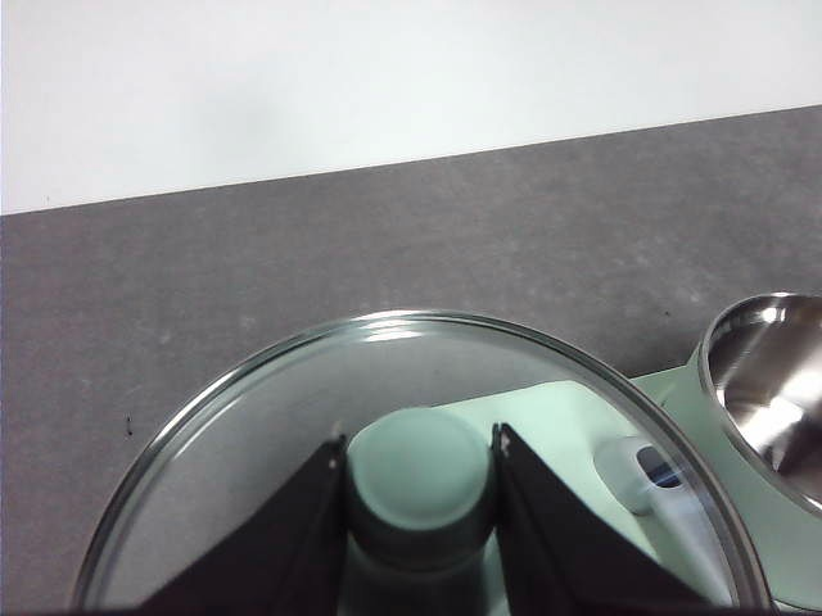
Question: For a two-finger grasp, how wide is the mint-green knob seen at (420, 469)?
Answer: 2.6 cm

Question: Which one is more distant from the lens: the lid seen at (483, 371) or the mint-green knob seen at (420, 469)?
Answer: the lid

